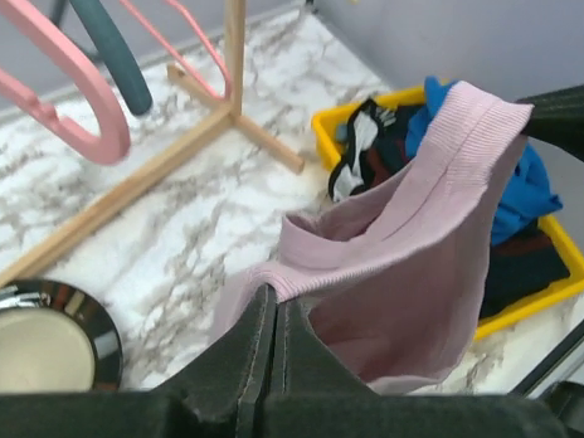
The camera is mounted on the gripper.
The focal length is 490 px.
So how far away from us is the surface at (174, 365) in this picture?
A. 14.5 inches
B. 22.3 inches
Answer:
B. 22.3 inches
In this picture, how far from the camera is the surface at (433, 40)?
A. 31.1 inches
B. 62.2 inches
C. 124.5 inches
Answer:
A. 31.1 inches
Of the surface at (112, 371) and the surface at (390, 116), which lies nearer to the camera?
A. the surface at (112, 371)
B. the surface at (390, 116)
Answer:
A. the surface at (112, 371)
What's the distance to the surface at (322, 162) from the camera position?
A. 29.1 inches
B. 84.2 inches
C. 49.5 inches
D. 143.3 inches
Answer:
A. 29.1 inches
